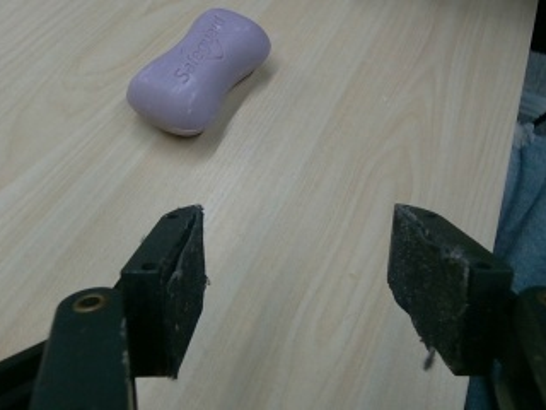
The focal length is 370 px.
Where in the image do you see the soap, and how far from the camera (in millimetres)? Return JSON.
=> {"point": [198, 70], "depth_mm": 196}
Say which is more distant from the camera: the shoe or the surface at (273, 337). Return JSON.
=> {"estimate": null}
